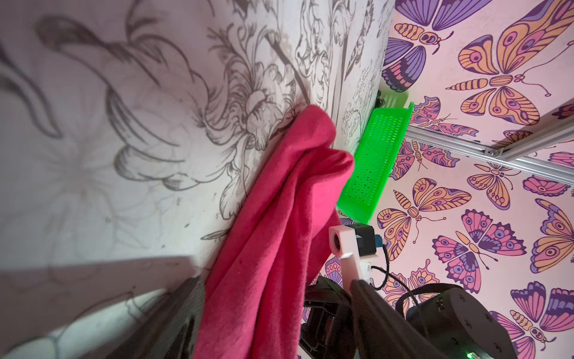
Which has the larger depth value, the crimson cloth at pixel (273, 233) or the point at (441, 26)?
The point at (441, 26) is more distant.

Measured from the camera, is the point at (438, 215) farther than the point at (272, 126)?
yes

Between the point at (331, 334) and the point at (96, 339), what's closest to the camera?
The point at (96, 339) is closer to the camera.

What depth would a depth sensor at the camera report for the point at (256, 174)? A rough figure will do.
Around 5 in.

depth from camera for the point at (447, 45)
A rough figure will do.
The camera is 16 in from the point at (447, 45).

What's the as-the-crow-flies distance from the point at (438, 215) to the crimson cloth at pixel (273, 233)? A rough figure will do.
My estimate is 31 in.

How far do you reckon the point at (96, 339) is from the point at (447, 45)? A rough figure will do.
They're about 24 in apart.

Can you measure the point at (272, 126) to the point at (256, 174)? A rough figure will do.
It comes to 1 in.

